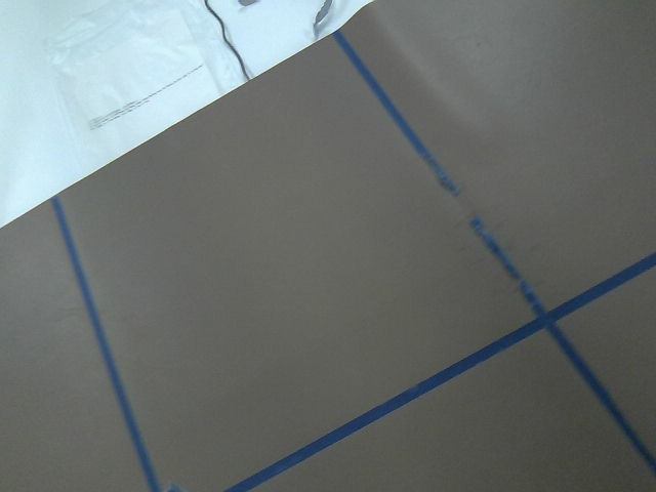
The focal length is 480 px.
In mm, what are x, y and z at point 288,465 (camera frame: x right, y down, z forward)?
(-37, 200, 439)

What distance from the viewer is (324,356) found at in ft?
1.510

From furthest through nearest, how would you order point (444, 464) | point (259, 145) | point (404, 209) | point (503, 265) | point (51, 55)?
point (51, 55)
point (259, 145)
point (404, 209)
point (503, 265)
point (444, 464)

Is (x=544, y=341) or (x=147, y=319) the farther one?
(x=147, y=319)

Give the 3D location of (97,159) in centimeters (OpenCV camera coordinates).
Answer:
(-35.2, -13.6, 72.7)

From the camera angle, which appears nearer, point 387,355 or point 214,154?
point 387,355

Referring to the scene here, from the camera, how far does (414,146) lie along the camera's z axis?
0.504 m

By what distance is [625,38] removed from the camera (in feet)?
1.599

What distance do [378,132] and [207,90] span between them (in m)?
0.330

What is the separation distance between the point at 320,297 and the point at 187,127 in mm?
272

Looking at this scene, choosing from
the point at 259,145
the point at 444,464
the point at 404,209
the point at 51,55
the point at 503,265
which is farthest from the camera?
the point at 51,55

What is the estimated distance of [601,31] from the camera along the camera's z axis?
49.6cm

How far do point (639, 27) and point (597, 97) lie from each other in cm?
9.4

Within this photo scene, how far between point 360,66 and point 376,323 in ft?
0.971

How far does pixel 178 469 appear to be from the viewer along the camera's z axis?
18.08 inches

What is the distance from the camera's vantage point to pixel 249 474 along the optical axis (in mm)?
444

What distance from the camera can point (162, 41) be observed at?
30.16 inches

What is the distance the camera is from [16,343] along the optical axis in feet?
1.764

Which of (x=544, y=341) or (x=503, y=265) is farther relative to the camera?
(x=503, y=265)

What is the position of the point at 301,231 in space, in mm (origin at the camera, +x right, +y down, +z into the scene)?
(-28, -19, 504)

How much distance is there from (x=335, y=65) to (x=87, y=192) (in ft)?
1.098

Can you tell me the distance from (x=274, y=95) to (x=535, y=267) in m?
0.345

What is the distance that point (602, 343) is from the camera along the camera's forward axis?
0.410m
